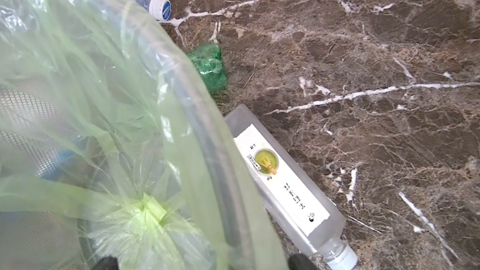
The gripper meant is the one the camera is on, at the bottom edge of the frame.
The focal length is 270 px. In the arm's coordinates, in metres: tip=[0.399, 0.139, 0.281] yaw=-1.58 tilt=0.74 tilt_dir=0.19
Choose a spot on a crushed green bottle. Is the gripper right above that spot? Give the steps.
Crushed green bottle: at (208, 66)
Where the gripper would land: (236, 213)
Error right in the picture ≈ -0.027 m
Error up in the picture ≈ 0.172 m
Picture right, in the arm's axes = (cos(yaw), sin(yaw)) = (cos(-1.58), sin(-1.58)) = (-0.009, -1.000)
Picture up, in the arm's axes = (-sin(yaw), cos(yaw)) = (1.000, -0.009)
Move = error right · picture right + error up · picture up = -0.027 · (-0.009, -1.000) + 0.172 · (1.000, -0.009) = (0.172, 0.025) m
Goal = tip + move = (0.399, 0.139) + (0.172, 0.025) = (0.571, 0.164) m
Distance to move = √(0.172² + 0.025²) = 0.174 m
Lined up (within 0.02 m)? 0.174 ≥ 0.02, so no
